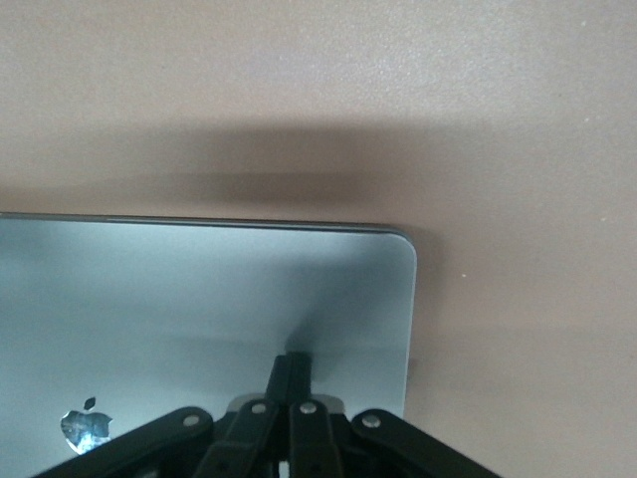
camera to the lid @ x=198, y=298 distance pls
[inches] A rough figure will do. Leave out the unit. 6
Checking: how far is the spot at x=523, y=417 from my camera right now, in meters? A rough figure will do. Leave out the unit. 0.17
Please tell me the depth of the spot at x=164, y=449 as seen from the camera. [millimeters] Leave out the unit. 97
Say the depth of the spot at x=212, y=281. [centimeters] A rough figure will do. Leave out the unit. 16
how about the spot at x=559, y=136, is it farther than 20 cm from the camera No.
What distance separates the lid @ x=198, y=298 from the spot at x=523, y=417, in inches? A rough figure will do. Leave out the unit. 6
